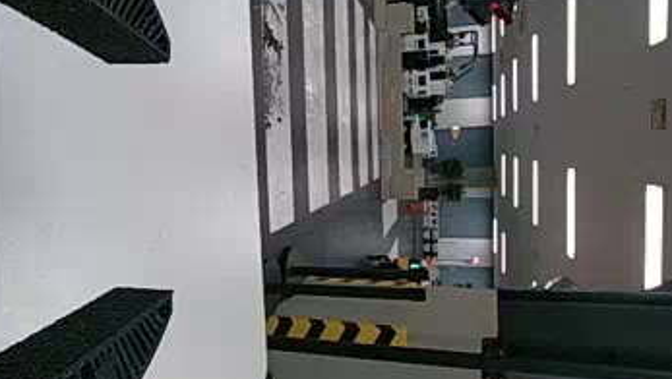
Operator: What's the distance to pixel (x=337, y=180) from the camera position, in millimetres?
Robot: 3967
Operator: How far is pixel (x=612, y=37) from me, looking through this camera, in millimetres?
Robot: 4301
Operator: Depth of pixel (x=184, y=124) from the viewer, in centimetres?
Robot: 42.5
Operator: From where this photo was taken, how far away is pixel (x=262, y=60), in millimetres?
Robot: 2363
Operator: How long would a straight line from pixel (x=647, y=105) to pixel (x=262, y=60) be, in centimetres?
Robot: 336.2
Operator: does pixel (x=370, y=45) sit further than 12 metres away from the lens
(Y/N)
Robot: N.
